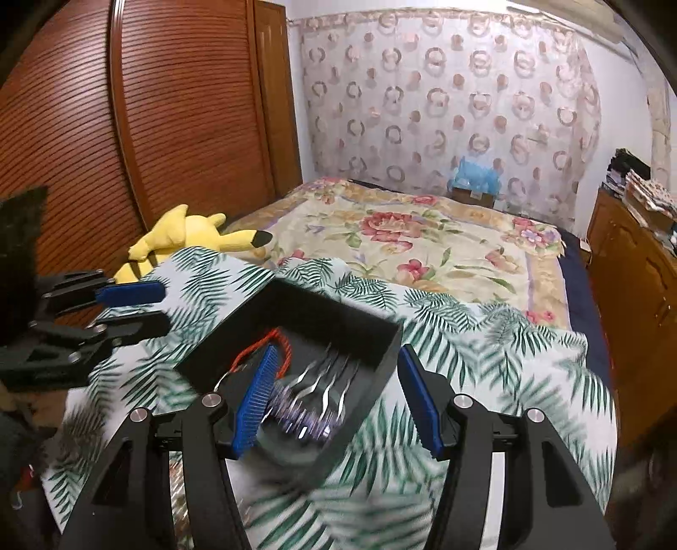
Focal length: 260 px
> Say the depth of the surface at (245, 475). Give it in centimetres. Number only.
15.0
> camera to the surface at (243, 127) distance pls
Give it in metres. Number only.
1.016
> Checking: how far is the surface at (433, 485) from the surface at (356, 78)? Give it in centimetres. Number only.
221.0
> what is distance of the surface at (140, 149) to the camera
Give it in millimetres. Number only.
637
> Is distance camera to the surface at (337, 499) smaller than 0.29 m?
yes
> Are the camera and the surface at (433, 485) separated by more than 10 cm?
yes
